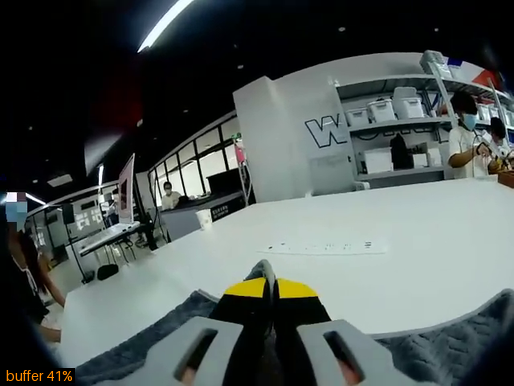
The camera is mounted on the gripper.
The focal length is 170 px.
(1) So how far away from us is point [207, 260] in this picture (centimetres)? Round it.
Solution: 40 cm
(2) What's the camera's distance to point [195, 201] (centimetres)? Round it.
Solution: 250 cm
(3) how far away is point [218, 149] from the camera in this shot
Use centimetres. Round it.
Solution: 388 cm
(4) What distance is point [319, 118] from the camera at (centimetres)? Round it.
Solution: 227 cm
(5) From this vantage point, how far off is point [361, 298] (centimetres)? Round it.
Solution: 17 cm
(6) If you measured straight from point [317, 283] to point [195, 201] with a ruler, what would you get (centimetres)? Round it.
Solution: 257 cm
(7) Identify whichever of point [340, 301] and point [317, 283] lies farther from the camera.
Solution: point [317, 283]
